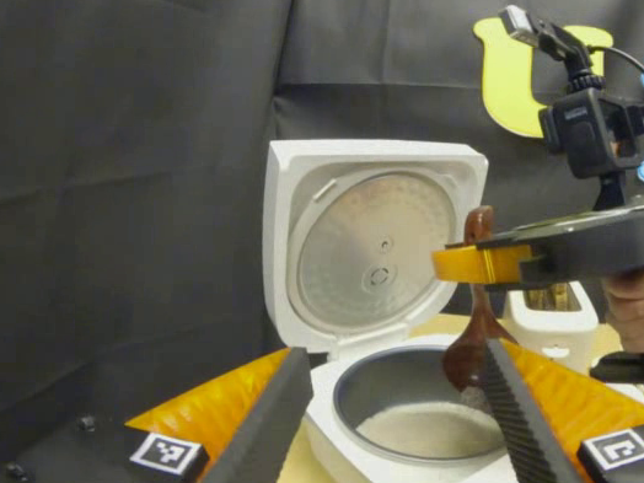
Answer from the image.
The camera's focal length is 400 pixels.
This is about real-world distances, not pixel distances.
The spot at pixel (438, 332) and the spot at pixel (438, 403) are 34.7 centimetres apart.
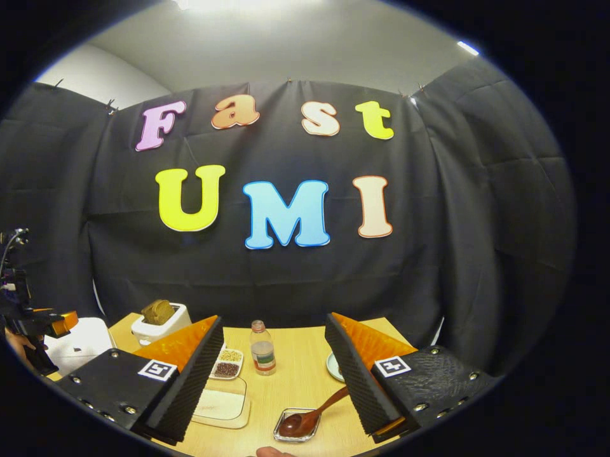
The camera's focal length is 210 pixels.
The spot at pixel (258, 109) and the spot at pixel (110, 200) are 89.7 centimetres apart.
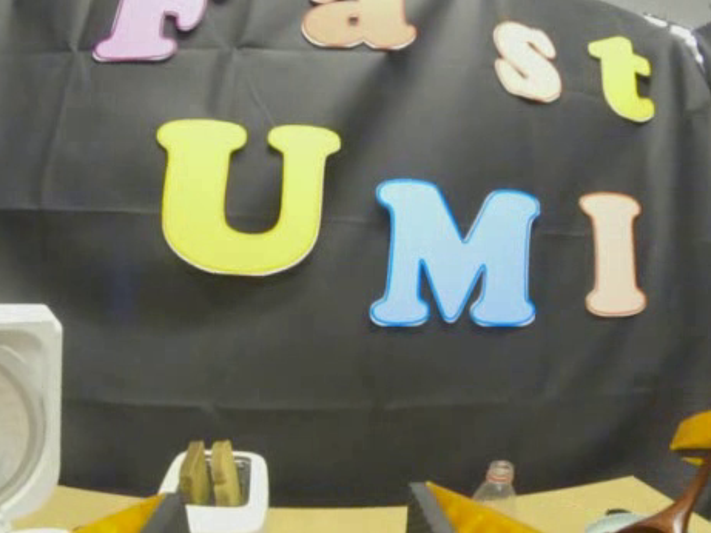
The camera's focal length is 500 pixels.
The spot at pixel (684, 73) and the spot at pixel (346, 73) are 100.5 centimetres apart.
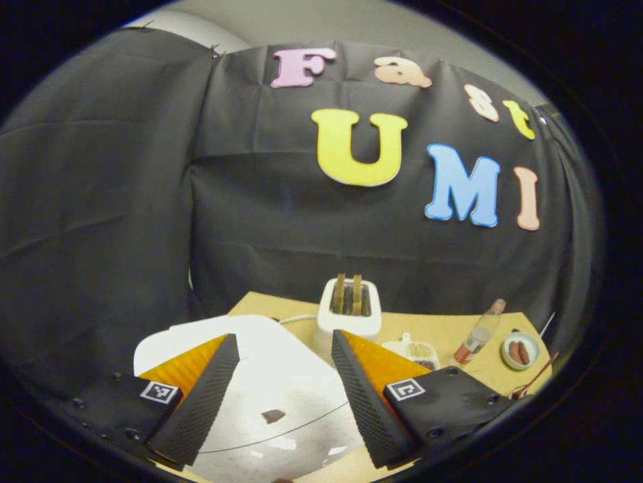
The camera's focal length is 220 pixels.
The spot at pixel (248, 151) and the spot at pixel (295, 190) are 23.3 centimetres apart.
